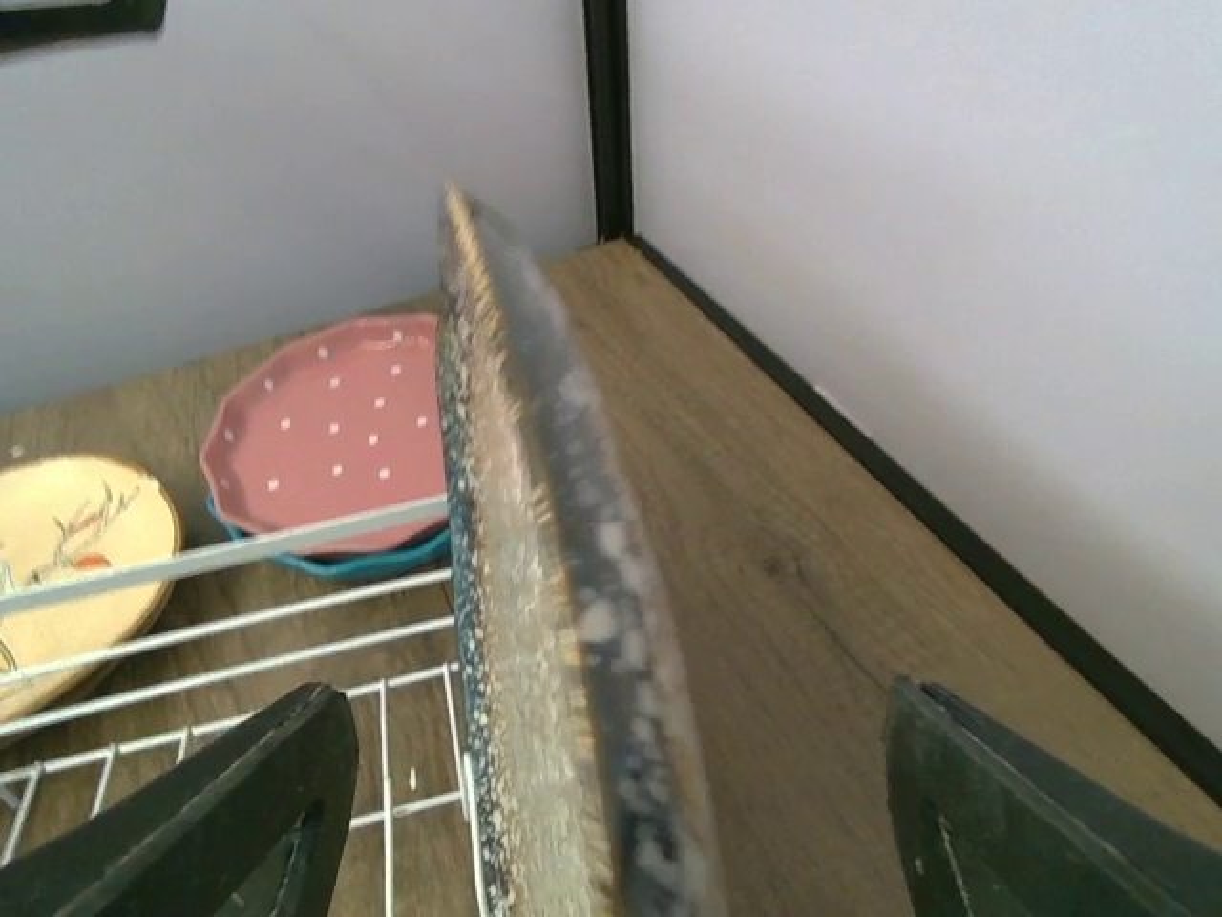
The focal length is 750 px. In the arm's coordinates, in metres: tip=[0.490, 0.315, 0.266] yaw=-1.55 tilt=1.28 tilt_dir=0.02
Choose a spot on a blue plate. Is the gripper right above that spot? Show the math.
Blue plate: at (388, 564)
Where the gripper would land: (619, 727)
Offset right in the picture ≈ -0.126 m
Offset up in the picture ≈ 0.215 m
Picture right, in the arm's axes = (cos(yaw), sin(yaw)) = (cos(-1.55), sin(-1.55)) = (0.021, -1.000)
Picture up, in the arm's axes = (-sin(yaw), cos(yaw)) = (1.000, 0.021)
Move = offset right · picture right + offset up · picture up = -0.126 · (0.021, -1.000) + 0.215 · (1.000, 0.021) = (0.212, 0.131) m
Goal = tip + move = (0.490, 0.315) + (0.212, 0.131) = (0.702, 0.446) m
Distance to move = √(0.212² + 0.131²) = 0.249 m
Lined up (within 0.02 m)? 0.249 ≥ 0.02, so no
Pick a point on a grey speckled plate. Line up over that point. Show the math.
Grey speckled plate: at (592, 793)
Where the gripper would land: (619, 727)
Offset right in the picture ≈ -0.002 m
Offset up in the picture ≈ -0.020 m
Picture right, in the arm's axes = (cos(yaw), sin(yaw)) = (cos(-1.55), sin(-1.55)) = (0.021, -1.000)
Picture up, in the arm's axes = (-sin(yaw), cos(yaw)) = (1.000, 0.021)
Move = offset right · picture right + offset up · picture up = -0.002 · (0.021, -1.000) + (-0.020) · (1.000, 0.021) = (-0.020, 0.002) m
Goal = tip + move = (0.490, 0.315) + (-0.020, 0.002) = (0.470, 0.317) m
Distance to move = √((-0.020)² + 0.002²) = 0.02010 m
Already lined up (within 0.02 m)? 0.02010 ≥ 0.02, so no
